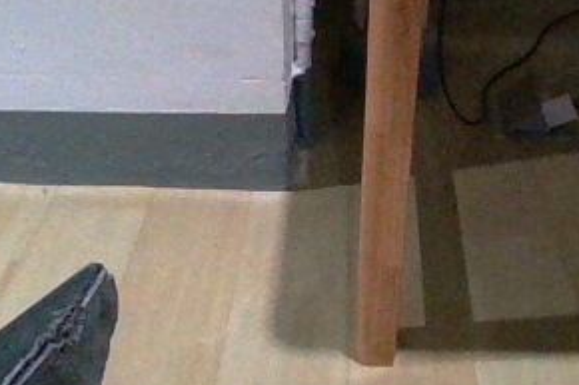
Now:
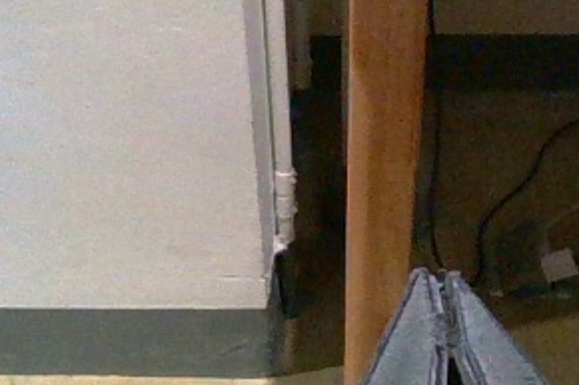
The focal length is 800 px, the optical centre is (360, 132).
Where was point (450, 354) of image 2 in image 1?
on the gripper
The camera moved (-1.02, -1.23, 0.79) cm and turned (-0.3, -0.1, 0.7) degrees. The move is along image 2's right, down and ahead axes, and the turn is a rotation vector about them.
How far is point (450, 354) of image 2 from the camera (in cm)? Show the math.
Match in image 1: it moves with the camera, so can't triangulate
Depth ~ 8.2 cm
